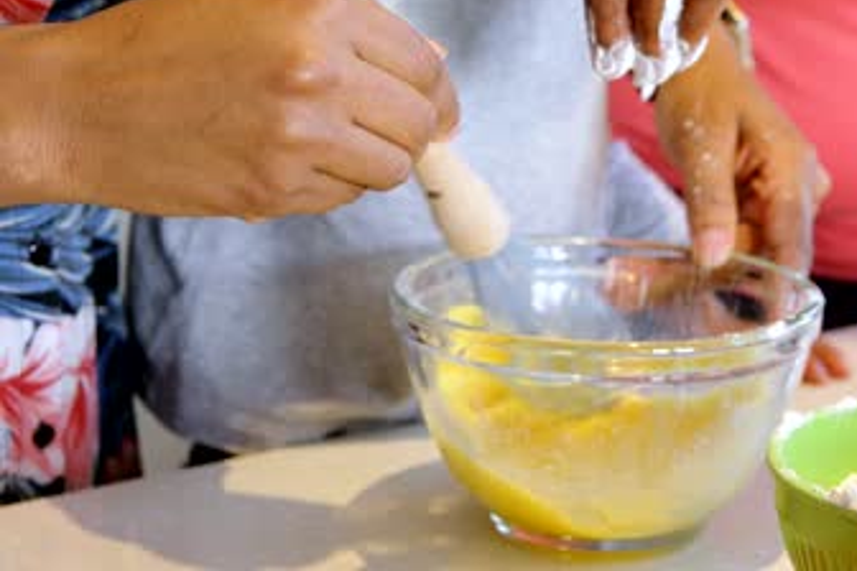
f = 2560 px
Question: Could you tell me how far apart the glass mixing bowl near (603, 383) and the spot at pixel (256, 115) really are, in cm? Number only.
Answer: 19.7

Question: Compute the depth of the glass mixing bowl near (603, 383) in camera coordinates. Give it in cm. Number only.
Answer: 108.8

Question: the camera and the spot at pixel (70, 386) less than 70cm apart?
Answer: no

